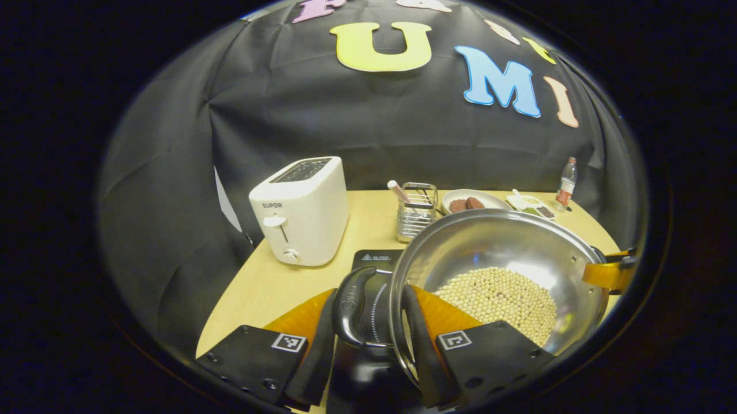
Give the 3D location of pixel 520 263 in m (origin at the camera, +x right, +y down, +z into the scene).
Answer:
(0.231, 0.093, 0.199)

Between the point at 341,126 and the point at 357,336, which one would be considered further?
the point at 341,126

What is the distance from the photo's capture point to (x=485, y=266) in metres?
0.21

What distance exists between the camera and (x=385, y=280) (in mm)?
236

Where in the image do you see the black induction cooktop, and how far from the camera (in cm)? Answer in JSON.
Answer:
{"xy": [377, 259], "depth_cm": 27.5}

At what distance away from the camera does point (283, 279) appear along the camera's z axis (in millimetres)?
310

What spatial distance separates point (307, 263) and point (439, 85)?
0.67 meters

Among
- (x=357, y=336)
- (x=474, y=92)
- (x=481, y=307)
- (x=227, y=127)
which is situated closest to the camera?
(x=357, y=336)

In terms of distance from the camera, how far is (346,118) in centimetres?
50.0

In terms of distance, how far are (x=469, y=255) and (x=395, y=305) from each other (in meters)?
0.16

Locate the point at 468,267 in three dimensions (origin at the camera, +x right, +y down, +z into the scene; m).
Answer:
(0.137, 0.091, 0.216)

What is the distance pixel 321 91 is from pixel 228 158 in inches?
17.76

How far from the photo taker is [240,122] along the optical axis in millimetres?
478

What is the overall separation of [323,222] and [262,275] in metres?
0.19

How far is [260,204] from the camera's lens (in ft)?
0.84

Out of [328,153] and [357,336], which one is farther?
[328,153]

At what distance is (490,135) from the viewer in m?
0.48

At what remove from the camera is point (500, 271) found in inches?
7.98
